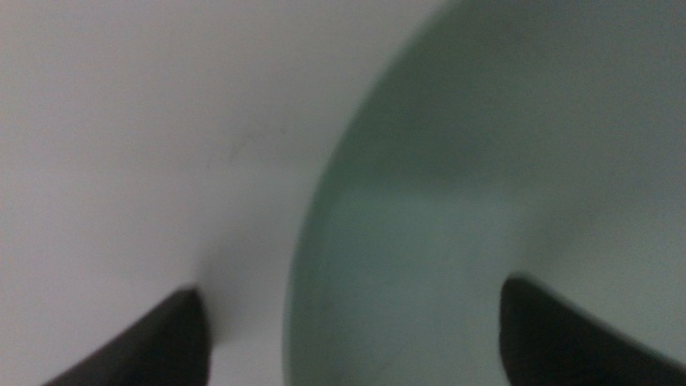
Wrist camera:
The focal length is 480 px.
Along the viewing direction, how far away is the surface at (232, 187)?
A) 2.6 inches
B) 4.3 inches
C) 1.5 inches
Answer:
B) 4.3 inches
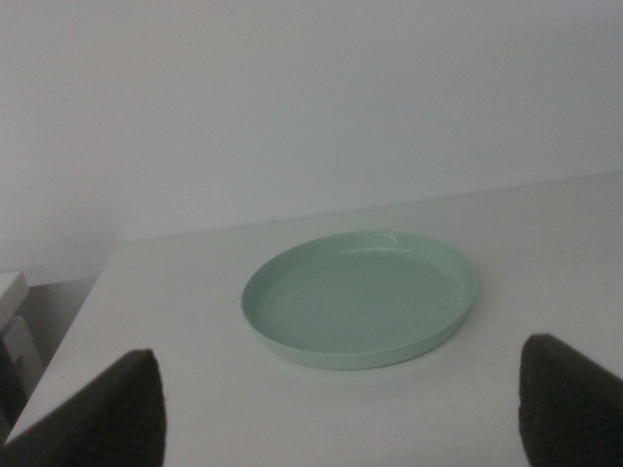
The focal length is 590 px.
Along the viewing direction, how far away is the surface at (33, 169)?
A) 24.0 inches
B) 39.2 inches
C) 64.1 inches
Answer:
A) 24.0 inches
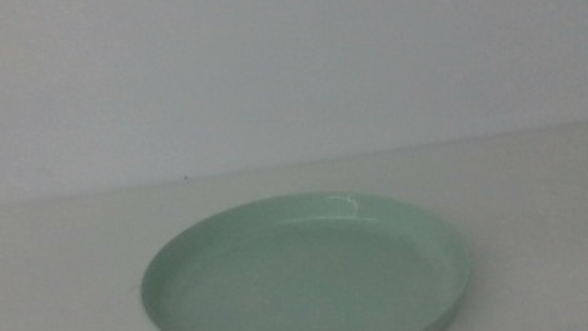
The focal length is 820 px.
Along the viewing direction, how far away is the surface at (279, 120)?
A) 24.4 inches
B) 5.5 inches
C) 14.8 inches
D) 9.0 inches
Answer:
A) 24.4 inches
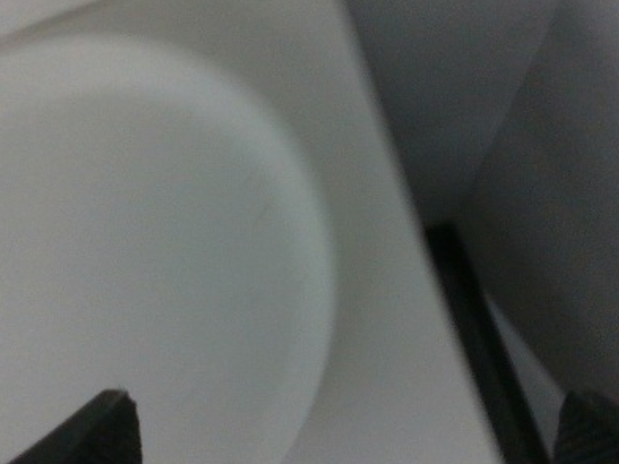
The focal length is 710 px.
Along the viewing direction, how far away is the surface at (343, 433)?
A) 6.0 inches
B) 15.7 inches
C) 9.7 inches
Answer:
C) 9.7 inches
